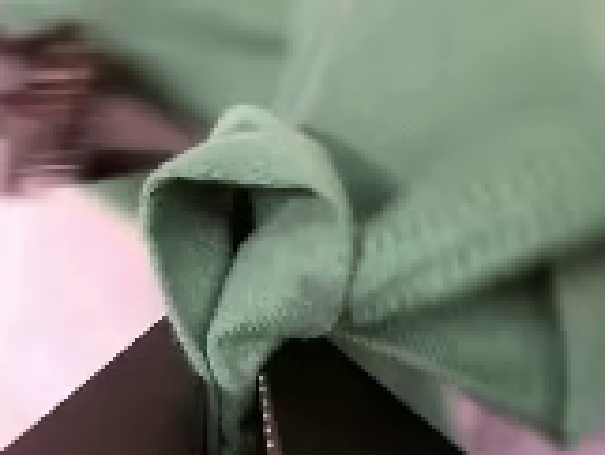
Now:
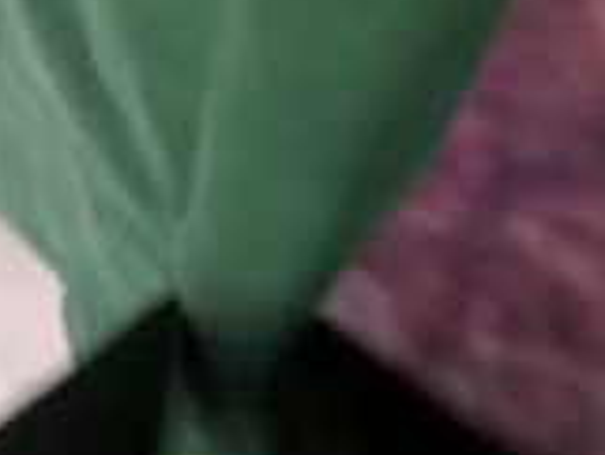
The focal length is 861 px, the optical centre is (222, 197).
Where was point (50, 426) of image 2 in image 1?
on the gripper
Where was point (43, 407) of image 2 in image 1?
on the gripper
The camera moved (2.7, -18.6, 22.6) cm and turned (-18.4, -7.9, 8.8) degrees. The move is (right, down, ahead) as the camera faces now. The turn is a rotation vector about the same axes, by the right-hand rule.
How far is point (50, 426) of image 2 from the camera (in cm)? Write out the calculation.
Match in image 1: it moves with the camera, so can't triangulate
Estimated depth ≈ 13.0 cm
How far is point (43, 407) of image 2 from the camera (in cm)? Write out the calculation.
Match in image 1: it moves with the camera, so can't triangulate
Estimated depth ≈ 13.6 cm
